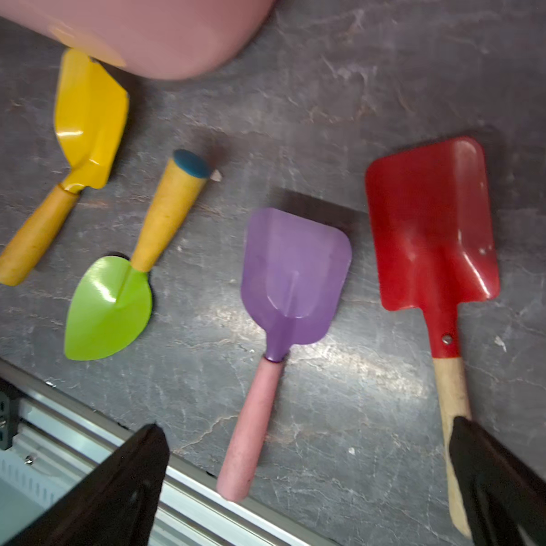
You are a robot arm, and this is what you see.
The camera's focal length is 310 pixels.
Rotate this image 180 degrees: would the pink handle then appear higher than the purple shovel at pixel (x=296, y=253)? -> Yes.
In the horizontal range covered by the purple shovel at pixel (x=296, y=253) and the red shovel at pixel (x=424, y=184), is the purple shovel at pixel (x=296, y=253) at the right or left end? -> Left.
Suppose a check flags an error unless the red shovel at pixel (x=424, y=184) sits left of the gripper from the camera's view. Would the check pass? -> No.
